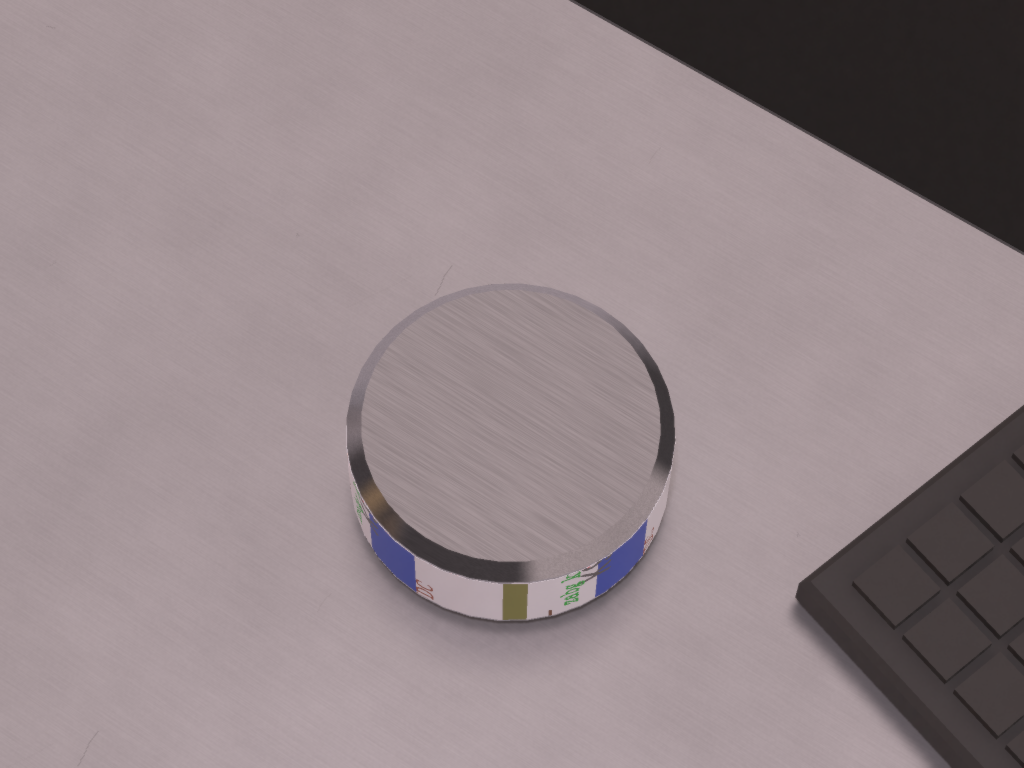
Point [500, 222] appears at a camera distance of 80.6 cm.
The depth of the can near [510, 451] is 73.8 cm.
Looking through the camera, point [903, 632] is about 74.0 cm away.
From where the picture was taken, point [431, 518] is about 72.9 cm away.
